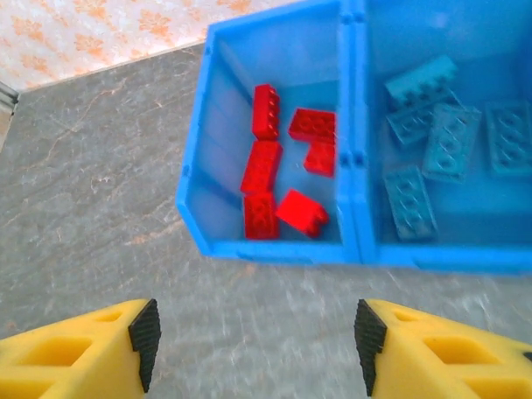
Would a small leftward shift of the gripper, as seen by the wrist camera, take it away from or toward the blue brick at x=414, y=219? away from
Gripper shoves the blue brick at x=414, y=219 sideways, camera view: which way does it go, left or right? right
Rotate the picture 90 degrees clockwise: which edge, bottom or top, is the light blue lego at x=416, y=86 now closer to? bottom
